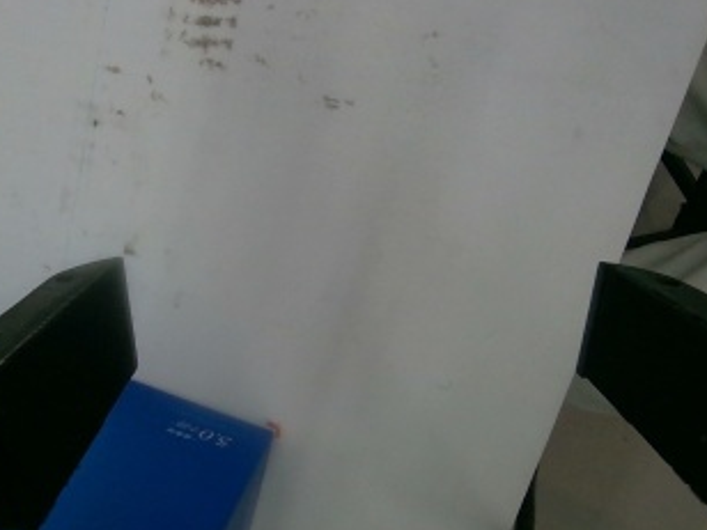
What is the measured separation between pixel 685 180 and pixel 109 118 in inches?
30.08

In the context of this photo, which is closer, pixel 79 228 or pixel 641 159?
pixel 641 159

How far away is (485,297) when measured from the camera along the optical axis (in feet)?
0.888

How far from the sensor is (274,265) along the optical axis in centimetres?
27.7

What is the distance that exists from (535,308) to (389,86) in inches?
5.45

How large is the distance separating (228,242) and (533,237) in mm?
163

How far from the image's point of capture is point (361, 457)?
11.39 inches

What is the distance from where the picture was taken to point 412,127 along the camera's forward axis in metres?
0.260

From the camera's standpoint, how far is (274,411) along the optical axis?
0.950ft

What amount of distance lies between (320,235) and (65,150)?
159 millimetres

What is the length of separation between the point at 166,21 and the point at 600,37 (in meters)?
0.221

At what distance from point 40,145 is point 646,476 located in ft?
3.568

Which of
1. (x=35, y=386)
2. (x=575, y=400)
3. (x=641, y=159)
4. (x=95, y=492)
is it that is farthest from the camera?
(x=575, y=400)

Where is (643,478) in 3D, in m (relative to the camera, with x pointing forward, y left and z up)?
(0.958, -0.527, -0.390)

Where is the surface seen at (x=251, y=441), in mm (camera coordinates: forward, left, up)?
(272, 57, -98)

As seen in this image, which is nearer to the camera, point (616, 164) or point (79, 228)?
point (616, 164)

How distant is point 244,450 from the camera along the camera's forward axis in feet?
0.862

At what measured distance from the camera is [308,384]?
0.285 metres

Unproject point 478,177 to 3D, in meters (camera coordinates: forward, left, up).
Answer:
(0.262, -0.063, 0.045)

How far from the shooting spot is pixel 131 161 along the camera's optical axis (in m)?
0.274

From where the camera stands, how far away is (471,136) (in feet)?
0.850

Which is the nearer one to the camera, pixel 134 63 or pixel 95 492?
pixel 95 492

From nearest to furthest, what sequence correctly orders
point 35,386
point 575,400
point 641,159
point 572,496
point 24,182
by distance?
1. point 35,386
2. point 641,159
3. point 24,182
4. point 575,400
5. point 572,496
